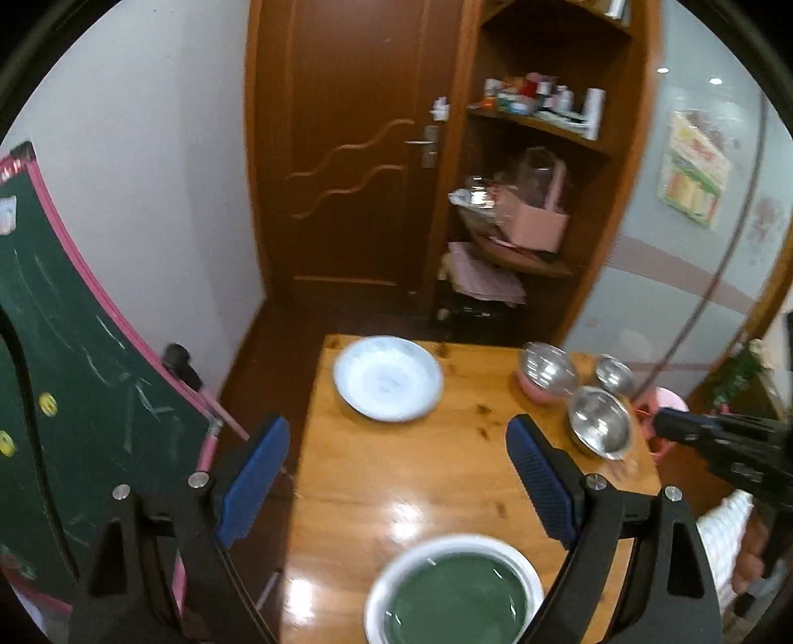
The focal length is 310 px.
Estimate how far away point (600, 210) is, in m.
0.659
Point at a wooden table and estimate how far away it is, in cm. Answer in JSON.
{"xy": [422, 476], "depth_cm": 41.8}
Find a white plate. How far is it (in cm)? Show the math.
Position in the image: (388, 378)
Endpoints: (333, 379), (443, 379)
Apparent span = 443 - 333 = 110 px
Physical span ~ 18.5 cm
Depth = focal length * physical span / apparent span = 310 * 18.5 / 110 = 52.1 cm
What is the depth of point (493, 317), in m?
1.164
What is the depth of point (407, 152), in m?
1.114
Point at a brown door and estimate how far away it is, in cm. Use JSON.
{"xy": [347, 174], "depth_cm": 118.2}
